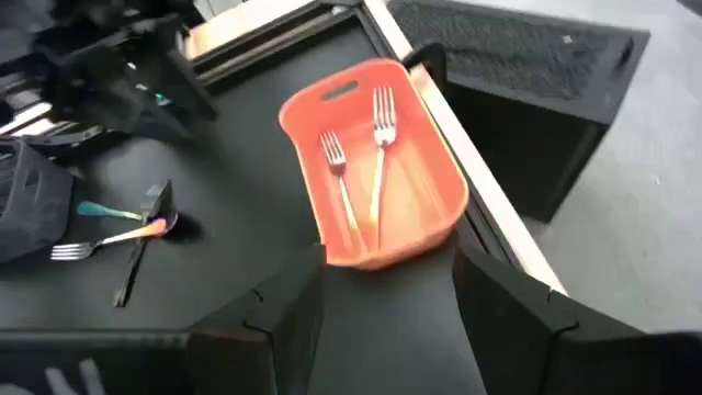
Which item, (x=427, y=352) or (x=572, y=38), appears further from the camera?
(x=572, y=38)

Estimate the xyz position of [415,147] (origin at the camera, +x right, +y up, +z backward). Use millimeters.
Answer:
(72, 61, -417)

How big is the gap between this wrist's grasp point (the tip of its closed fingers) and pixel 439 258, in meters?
0.270

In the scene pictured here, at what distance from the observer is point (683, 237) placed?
0.995 metres

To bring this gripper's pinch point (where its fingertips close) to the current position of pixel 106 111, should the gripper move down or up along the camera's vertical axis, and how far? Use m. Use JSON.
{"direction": "up", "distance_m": 0.077}

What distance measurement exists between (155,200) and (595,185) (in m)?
1.221

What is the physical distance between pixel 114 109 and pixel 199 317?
0.861ft

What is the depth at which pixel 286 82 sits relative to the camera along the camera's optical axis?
20.81 inches

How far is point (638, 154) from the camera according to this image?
1120 mm

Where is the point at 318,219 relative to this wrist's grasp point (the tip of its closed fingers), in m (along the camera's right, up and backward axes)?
(-0.044, -0.001, -0.229)

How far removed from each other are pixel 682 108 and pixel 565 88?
0.806m

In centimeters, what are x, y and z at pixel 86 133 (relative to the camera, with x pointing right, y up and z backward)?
(-42.6, 10.5, -56.0)

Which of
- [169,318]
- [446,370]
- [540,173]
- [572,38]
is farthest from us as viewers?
[540,173]

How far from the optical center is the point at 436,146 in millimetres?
349

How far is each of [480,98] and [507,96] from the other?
0.058m

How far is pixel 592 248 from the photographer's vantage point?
3.454 feet

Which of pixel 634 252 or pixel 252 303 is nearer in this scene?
pixel 252 303

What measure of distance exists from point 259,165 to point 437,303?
288 millimetres

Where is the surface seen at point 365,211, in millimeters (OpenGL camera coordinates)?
(14, -13, -403)

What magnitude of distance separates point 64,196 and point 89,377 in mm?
627

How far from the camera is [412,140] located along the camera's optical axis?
41.9cm

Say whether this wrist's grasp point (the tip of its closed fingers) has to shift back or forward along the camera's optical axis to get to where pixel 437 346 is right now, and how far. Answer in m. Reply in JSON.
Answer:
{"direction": "forward", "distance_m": 0.220}

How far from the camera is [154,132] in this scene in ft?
0.833

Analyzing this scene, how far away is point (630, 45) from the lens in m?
0.671

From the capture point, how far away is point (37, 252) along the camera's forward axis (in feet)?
1.684

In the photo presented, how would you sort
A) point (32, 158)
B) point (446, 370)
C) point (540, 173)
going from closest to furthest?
point (446, 370) < point (32, 158) < point (540, 173)

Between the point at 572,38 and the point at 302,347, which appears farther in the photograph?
the point at 572,38
